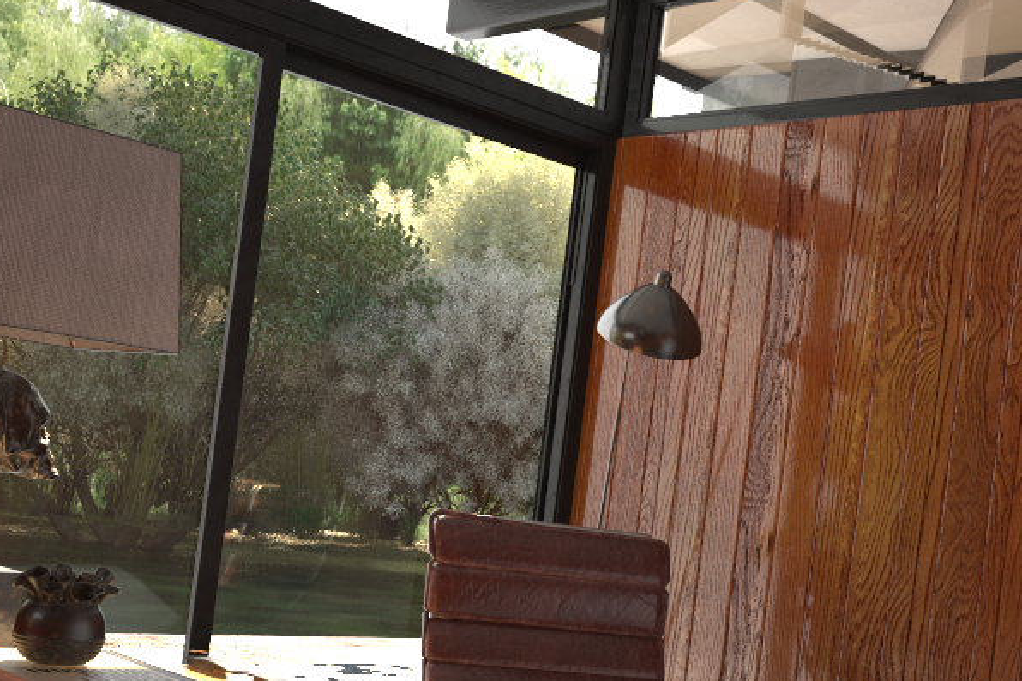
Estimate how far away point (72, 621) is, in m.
1.704
